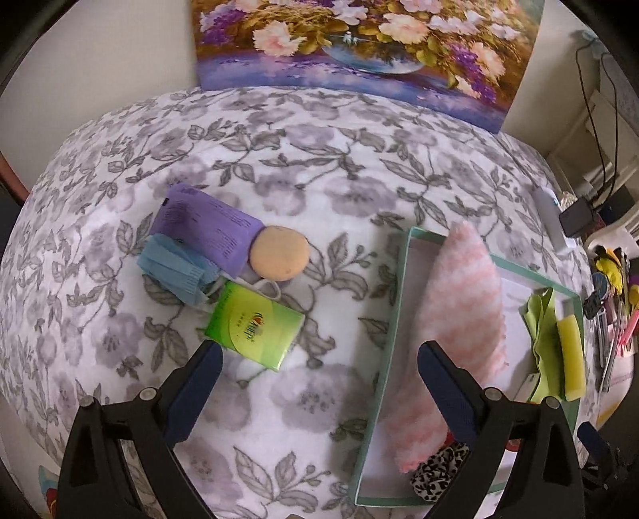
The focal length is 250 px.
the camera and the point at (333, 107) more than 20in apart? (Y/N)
N

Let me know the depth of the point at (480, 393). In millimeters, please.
Looks like 67mm.

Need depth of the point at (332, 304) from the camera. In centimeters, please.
The depth is 20.3cm.

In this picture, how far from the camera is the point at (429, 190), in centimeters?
It's about 25.8cm away.

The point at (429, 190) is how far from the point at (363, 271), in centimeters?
Somewhere around 13.9cm.

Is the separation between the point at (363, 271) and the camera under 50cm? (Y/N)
Y

